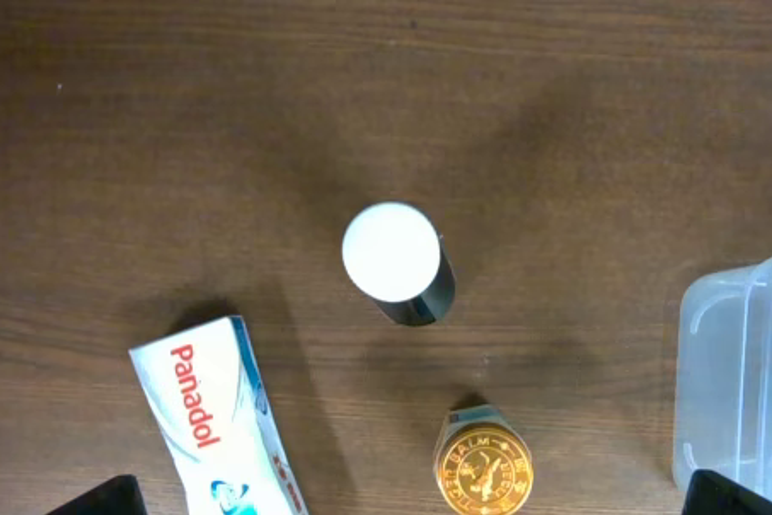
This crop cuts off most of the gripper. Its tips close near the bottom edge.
Forward distance along the approach axis, fingertips to the white Panadol box near (196,367)? Use a full sentence.
The remaining forward travel before the fingers are even with the white Panadol box near (196,367) is 14.4cm.
How far apart sideways are the gripper tips and the white cap near (392,241), and in what direction? Use a full sentence.
The TCP must translate sideways to align with the white cap near (392,241), by 0.7cm to the left.
Could you work out how far sideways the hand has to go to line up with the white Panadol box near (196,367)? Use a full sentence.
The TCP must translate sideways to align with the white Panadol box near (196,367), by 10.1cm to the left.
How much distance separates the camera from the white cap near (392,241)? Use a full sentence.
The camera's distance to the white cap near (392,241) comes out to 16.9cm.
Where does the gold-lidded jar near (483,469) sit, left or right, with respect to the gripper? Use a full sentence.
Horizontally, the gold-lidded jar near (483,469) is offset from the gripper to the right.
How far forward until the jaws are level with the gold-lidded jar near (483,469)? Use a full sentence.
Projected onto the approach axis, the distance from the fingertips to the gold-lidded jar near (483,469) comes to 10.3cm.
